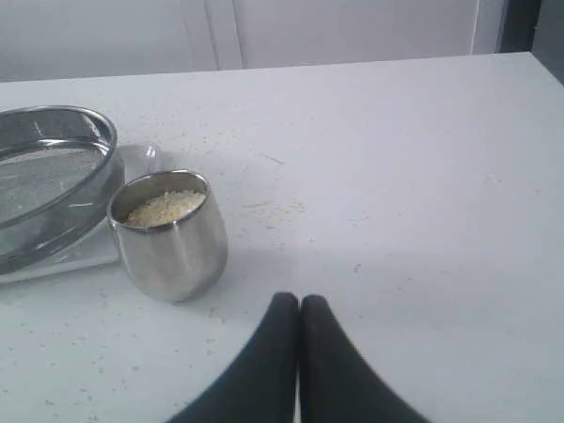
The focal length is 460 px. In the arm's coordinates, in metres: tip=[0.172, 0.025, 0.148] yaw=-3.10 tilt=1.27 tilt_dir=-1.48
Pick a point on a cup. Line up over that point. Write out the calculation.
Cup: at (175, 240)
Going straight down, the gripper lands: below the image
Offset right in the image ≈ -0.091 m
Offset up in the image ≈ 0.146 m
Image right, in the arm's axes = (cos(yaw), sin(yaw)) = (cos(-3.10), sin(-3.10)) = (-0.999, -0.042)
Image up, in the arm's axes = (-sin(yaw), cos(yaw)) = (0.042, -0.999)
Move = offset right × image right + offset up × image up = -0.091 × (-0.999, -0.042) + 0.146 × (0.042, -0.999) = (0.097, -0.142) m
Target = tip + move = (0.172, 0.025) + (0.097, -0.142) = (0.269, -0.117) m
Length of the move = √(0.097² + (-0.142)²) = 0.172 m
Lined up already (within 0.02 m)? 0.172 ≥ 0.02, so no
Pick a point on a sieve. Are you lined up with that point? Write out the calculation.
Sieve: at (53, 179)
Going straight down, the gripper lands: below the image
Offset right in the image ≈ -0.277 m
Offset up in the image ≈ 0.326 m
Image right, in the arm's axes = (cos(yaw), sin(yaw)) = (cos(-3.10), sin(-3.10)) = (-0.999, -0.042)
Image up, in the arm's axes = (-sin(yaw), cos(yaw)) = (0.042, -0.999)
Move = offset right × image right + offset up × image up = -0.277 × (-0.999, -0.042) + 0.326 × (0.042, -0.999) = (0.290, -0.314) m
Target = tip + move = (0.172, 0.025) + (0.290, -0.314) = (0.462, -0.289) m
Length of the move = √(0.290² + (-0.314)²) = 0.427 m
Lined up (within 0.02 m)? 0.427 ≥ 0.02, so no
